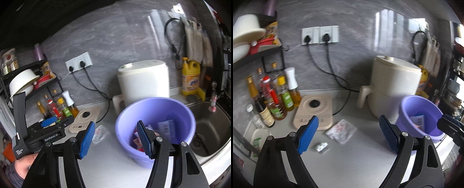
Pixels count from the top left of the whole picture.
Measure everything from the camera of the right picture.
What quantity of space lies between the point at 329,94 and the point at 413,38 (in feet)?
2.12

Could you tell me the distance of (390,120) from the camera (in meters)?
0.37

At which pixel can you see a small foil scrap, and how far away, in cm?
(321, 147), 24.1 cm

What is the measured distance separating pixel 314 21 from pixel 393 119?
58.4cm

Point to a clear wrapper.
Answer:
[341,130]

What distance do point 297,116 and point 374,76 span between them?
37.4cm

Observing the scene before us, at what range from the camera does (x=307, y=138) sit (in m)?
0.07

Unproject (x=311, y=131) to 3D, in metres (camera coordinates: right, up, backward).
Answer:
(-0.041, -0.043, -0.086)

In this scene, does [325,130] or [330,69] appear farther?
[330,69]

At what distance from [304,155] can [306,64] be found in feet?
1.33

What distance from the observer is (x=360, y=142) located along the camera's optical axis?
28.2cm

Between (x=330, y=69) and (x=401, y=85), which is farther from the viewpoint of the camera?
(x=330, y=69)

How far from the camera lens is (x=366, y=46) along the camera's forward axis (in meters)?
0.40

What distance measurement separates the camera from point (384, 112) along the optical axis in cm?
34.4

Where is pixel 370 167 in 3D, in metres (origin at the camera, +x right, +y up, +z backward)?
(0.070, -0.234, -0.200)

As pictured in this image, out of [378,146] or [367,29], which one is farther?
[367,29]

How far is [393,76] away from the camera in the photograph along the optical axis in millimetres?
263

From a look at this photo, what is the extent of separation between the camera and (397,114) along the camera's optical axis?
0.34 metres

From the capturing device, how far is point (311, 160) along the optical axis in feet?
0.68
